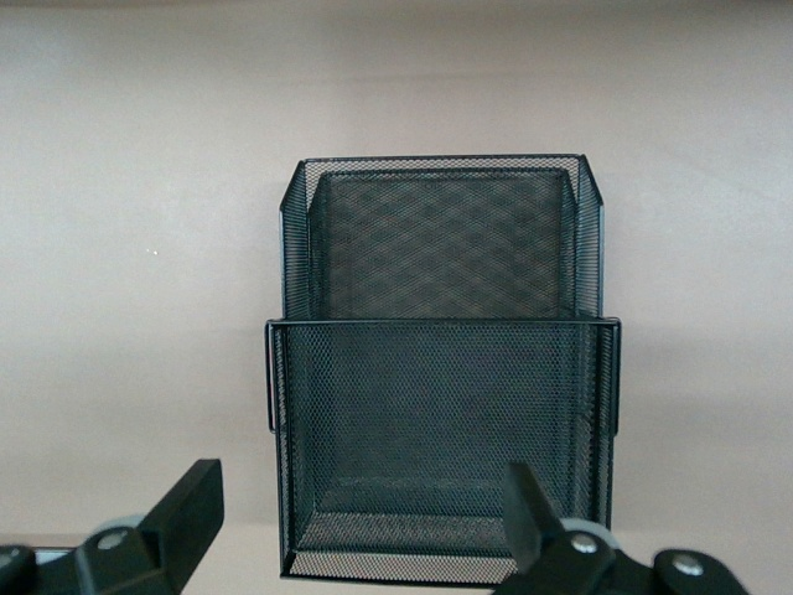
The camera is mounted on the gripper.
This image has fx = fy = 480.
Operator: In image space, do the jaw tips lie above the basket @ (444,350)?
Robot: No.
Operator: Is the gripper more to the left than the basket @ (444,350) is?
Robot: yes
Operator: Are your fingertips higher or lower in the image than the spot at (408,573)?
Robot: The fingertips are higher in the image.
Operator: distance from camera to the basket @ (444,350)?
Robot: I'd say 0.485 m.
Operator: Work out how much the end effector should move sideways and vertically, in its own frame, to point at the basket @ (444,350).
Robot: Shift 0.059 m to the right and 0.029 m down.
